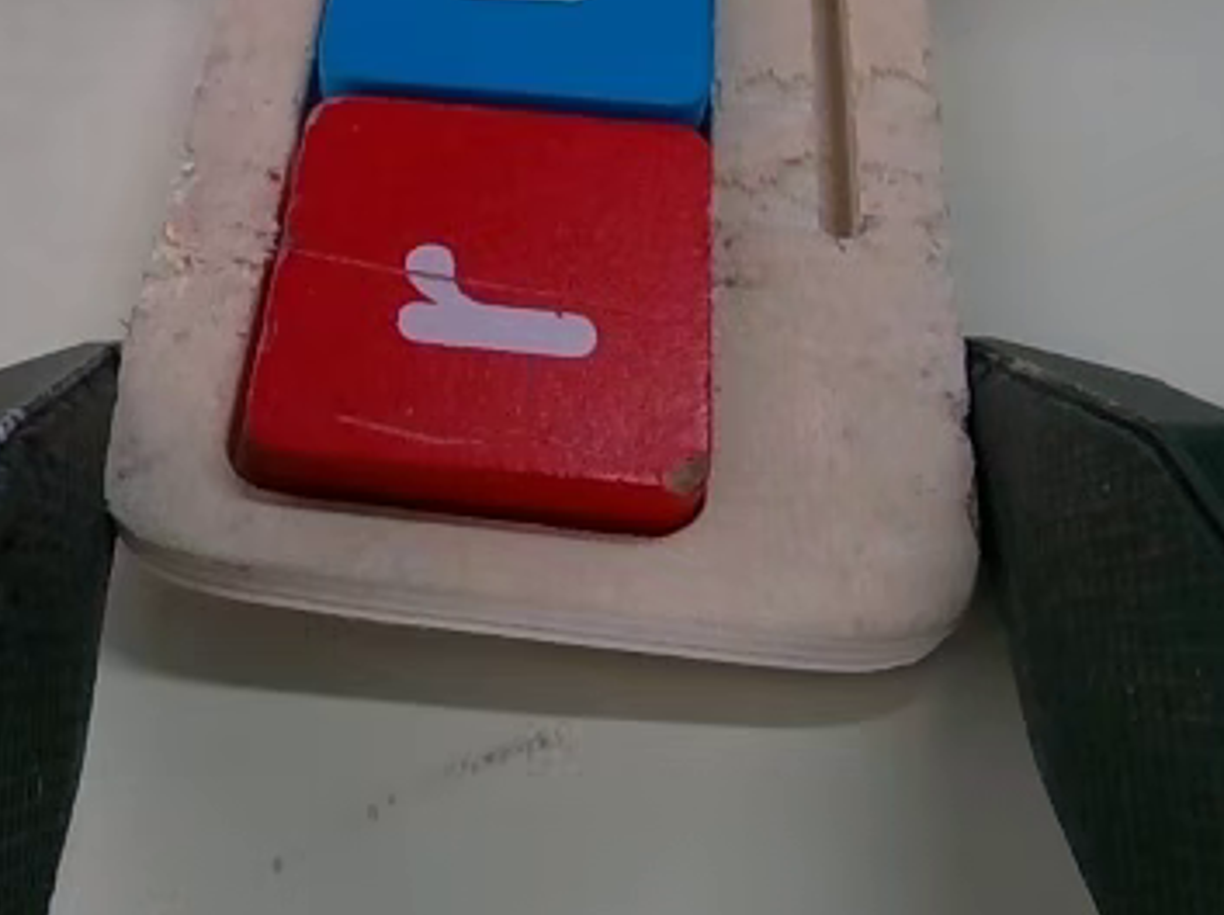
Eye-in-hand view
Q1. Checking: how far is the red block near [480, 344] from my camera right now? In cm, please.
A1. The depth of the red block near [480, 344] is 9.0 cm.

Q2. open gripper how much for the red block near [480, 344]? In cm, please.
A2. To grasp the red block near [480, 344], the gripper must open about 3.0 cm.

